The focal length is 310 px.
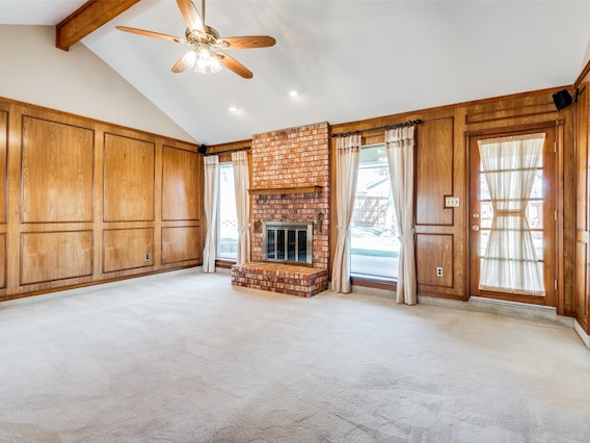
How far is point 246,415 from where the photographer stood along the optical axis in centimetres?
187

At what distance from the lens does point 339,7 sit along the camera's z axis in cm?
324

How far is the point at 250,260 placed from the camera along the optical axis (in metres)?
5.97

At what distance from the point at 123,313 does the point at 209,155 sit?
3.74 meters

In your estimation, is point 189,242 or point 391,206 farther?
point 189,242

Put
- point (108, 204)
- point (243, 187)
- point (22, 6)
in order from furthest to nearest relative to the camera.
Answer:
point (243, 187)
point (108, 204)
point (22, 6)

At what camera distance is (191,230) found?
6527 mm

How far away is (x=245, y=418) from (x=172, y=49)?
4.68m

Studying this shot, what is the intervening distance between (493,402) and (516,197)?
2.67m

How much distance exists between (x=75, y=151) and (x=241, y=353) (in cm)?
415

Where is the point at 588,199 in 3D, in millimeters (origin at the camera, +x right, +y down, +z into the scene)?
(2856, -216, 2947)

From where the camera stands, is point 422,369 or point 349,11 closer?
point 422,369

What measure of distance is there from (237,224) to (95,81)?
10.9 ft

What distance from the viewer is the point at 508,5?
2.82 m

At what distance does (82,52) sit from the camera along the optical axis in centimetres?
479

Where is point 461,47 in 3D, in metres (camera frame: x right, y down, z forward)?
(1.81, -1.89, 3.32)

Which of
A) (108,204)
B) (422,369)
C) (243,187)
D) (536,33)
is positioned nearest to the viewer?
(422,369)

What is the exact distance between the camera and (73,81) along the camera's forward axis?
15.5 feet

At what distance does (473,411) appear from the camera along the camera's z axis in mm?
1883

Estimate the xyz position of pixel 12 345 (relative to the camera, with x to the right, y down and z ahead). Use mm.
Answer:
(-2608, 1150, 2895)

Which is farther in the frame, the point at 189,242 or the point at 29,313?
the point at 189,242

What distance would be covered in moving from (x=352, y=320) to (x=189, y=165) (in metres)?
4.69

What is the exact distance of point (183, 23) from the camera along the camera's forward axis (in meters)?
4.03
